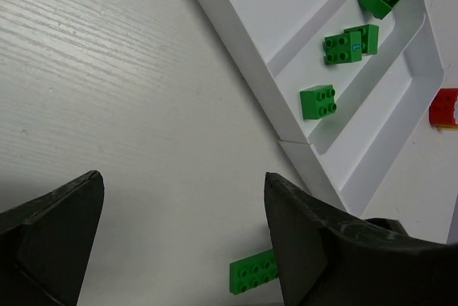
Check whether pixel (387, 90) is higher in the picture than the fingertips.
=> yes
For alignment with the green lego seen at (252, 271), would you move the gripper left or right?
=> right
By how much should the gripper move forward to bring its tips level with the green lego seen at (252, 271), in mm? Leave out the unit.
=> 25
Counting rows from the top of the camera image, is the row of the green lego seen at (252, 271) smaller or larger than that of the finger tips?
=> larger
